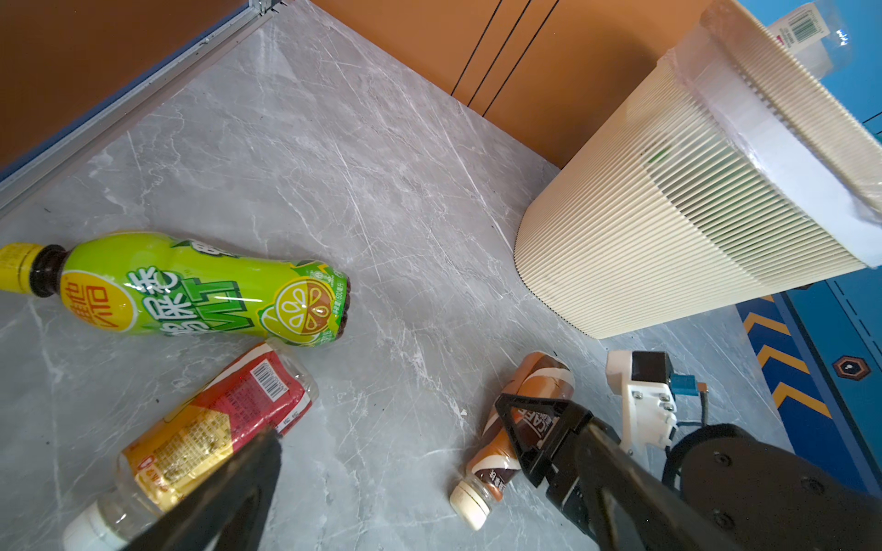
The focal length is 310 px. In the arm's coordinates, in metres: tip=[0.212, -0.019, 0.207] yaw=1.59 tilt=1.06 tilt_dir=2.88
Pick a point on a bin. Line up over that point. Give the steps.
Bin: pixel (668, 214)
Where the gripper would land: (318, 460)
Gap right in the image ≈ 0.254 m
Gap up in the image ≈ 0.181 m
Image right, in the arm's axes = (cos(yaw), sin(yaw)) = (cos(1.59), sin(1.59)) = (-0.019, 1.000)
Image up, in the arm's axes = (-sin(yaw), cos(yaw)) = (-1.000, -0.019)
Move = gap right × image right + gap up × image up = 0.254 × (-0.019, 1.000) + 0.181 × (-1.000, -0.019) = (-0.186, 0.251) m
New position = tip + move = (0.212, -0.019) + (-0.186, 0.251) = (0.026, 0.232) m
Distance to move = √((-0.186)² + 0.251²) = 0.312 m
Lined up before the move (within 0.02 m)? 0.312 ≥ 0.02, so no
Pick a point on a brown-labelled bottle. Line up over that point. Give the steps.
Brown-labelled bottle: pixel (541, 379)
Where the gripper would land: (318, 460)
Gap right in the image ≈ 0.193 m
Gap up in the image ≈ 0.062 m
Image right, in the arm's axes = (cos(yaw), sin(yaw)) = (cos(1.59), sin(1.59)) = (-0.019, 1.000)
Image up, in the arm's axes = (-sin(yaw), cos(yaw)) = (-1.000, -0.019)
Move = gap right × image right + gap up × image up = 0.193 × (-0.019, 1.000) + 0.062 × (-1.000, -0.019) = (-0.066, 0.192) m
New position = tip + move = (0.212, -0.019) + (-0.066, 0.192) = (0.146, 0.173) m
Distance to move = √((-0.066)² + 0.192²) = 0.203 m
Lined up before the move (within 0.02 m)? 0.203 ≥ 0.02, so no
